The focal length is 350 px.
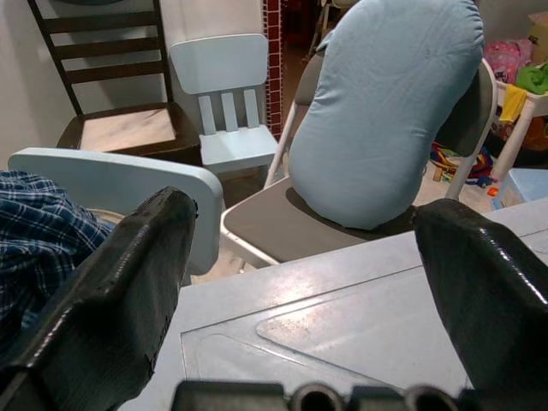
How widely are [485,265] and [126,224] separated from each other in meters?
0.075

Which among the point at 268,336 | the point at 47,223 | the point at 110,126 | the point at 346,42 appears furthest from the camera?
the point at 110,126

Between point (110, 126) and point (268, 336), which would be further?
point (110, 126)

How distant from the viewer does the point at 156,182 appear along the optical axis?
0.499 metres

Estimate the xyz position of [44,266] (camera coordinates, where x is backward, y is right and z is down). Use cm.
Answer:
(-28.1, -18.6, 5.1)

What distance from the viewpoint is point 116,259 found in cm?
6.4

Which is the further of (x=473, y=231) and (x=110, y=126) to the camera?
(x=110, y=126)

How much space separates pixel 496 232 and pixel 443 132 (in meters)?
0.667

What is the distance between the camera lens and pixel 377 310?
0.591 ft

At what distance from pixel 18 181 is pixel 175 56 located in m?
1.079

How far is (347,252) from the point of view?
8.27 inches

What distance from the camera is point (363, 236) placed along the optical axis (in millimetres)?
725

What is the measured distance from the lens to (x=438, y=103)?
0.618 metres

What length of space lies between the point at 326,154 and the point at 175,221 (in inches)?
26.75

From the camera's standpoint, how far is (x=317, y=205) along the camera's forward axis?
771 millimetres

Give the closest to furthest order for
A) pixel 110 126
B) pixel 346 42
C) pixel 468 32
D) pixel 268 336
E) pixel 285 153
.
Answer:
pixel 268 336, pixel 468 32, pixel 346 42, pixel 285 153, pixel 110 126

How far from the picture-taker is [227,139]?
53.32 inches

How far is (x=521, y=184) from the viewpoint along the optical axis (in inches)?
50.68

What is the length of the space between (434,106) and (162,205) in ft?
2.123

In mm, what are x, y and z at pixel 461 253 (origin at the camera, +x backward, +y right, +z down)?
(-78, 42, 11)

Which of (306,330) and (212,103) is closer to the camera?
(306,330)

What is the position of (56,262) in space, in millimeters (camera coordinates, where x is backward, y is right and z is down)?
(-290, -182, 50)

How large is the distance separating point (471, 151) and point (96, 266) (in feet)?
2.329
